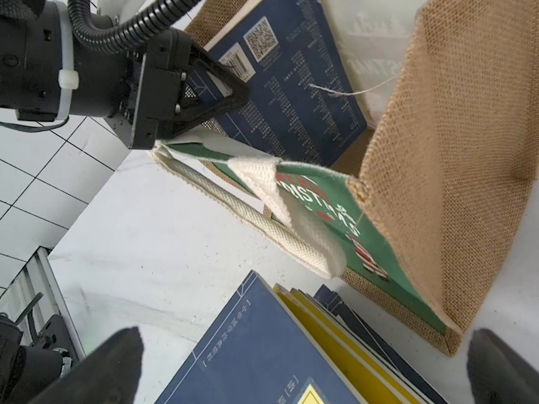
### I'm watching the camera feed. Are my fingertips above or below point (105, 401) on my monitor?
above

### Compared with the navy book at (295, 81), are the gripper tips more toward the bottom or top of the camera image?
bottom

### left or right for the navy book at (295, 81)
left

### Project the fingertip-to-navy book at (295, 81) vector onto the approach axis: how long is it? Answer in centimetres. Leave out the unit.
24.4

